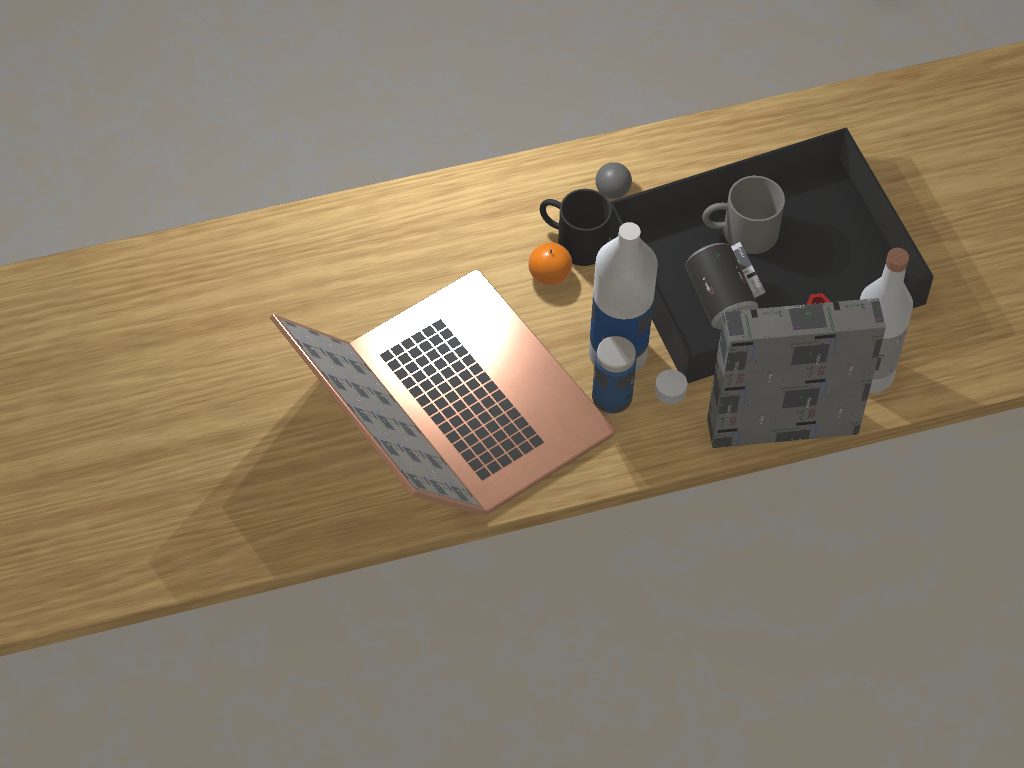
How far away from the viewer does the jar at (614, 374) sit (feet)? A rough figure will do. About 12 ft.
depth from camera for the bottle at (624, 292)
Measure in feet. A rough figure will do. About 12 ft.
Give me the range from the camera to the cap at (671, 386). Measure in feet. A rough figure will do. About 12 ft.
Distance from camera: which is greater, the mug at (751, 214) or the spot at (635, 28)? The spot at (635, 28).
